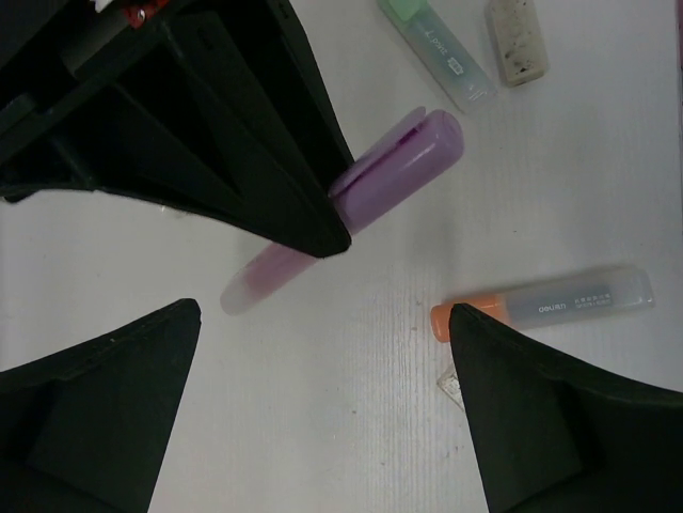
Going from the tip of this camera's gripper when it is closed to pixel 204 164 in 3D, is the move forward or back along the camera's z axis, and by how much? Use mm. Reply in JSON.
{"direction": "back", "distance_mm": 31}

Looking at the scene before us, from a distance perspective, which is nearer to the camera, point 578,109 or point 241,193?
point 241,193

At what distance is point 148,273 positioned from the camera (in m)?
0.393

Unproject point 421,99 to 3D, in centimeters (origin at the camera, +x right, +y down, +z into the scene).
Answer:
(5.6, -10.9, 27.9)

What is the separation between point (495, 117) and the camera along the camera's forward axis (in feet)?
0.847

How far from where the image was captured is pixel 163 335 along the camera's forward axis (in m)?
0.121

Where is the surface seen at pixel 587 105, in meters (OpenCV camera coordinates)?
(0.143, -0.090, 0.236)

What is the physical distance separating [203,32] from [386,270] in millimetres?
211

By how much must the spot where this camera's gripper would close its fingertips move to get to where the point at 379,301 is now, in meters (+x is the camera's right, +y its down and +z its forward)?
(0.035, 0.010, 0.142)

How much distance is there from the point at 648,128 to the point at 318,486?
31.5 cm

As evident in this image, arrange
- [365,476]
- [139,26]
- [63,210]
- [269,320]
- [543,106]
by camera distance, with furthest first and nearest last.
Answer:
[63,210] → [269,320] → [365,476] → [543,106] → [139,26]

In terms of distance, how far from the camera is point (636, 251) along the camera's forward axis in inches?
8.88

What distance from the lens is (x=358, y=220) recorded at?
0.137m

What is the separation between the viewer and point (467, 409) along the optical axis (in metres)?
0.129

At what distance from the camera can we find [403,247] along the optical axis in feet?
0.931

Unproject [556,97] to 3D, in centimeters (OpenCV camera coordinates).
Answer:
(12.9, -9.7, 24.3)

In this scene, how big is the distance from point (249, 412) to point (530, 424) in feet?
0.952

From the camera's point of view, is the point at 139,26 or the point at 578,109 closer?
the point at 139,26

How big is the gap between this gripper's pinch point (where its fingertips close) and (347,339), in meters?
0.157

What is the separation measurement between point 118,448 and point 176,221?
30.5cm

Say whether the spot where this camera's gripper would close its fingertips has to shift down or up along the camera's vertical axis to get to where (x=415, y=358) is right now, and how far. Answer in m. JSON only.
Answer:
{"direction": "down", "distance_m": 0.047}

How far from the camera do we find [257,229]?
135 millimetres

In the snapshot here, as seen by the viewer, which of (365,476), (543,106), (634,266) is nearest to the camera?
(634,266)

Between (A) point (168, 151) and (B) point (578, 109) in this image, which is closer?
(A) point (168, 151)

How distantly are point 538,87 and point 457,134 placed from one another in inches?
6.79

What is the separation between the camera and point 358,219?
0.448 feet

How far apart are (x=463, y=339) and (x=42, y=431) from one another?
0.111 m
